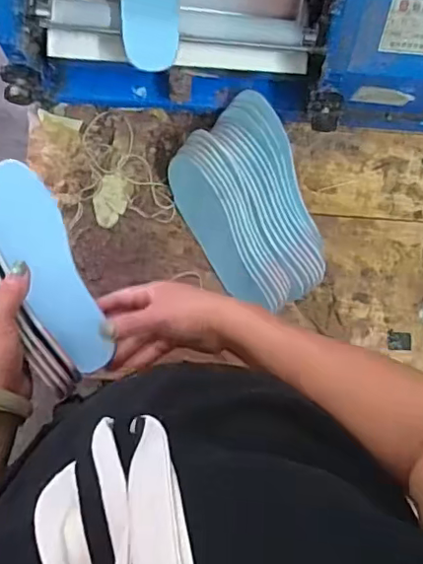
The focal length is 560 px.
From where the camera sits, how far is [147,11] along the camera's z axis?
59.0cm

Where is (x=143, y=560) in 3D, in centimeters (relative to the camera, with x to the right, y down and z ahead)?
(-2.4, 10.0, 20.0)

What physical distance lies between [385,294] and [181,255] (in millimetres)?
278

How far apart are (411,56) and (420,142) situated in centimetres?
18.0

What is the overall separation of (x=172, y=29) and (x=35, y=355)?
1.193 feet

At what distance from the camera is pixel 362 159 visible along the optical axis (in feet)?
2.485

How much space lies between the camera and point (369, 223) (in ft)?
2.487

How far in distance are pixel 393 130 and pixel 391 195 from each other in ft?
0.285

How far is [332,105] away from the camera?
643 millimetres

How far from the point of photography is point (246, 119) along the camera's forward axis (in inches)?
26.86

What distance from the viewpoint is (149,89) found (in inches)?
27.67

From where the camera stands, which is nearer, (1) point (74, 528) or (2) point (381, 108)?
(1) point (74, 528)

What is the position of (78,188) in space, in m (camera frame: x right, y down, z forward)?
(-0.171, -0.120, 0.730)

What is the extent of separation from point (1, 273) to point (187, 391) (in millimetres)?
224

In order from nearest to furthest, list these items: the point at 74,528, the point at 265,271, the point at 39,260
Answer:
the point at 74,528, the point at 39,260, the point at 265,271

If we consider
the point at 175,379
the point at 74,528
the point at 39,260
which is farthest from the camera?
the point at 39,260

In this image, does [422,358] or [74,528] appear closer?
[74,528]

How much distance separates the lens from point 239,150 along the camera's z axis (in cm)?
68.0

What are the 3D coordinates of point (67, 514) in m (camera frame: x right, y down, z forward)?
(-0.058, 0.094, 0.228)

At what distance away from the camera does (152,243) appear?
73.4 cm

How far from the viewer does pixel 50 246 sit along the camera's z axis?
56.3 centimetres

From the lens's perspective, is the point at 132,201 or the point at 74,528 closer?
the point at 74,528

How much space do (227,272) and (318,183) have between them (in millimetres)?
180
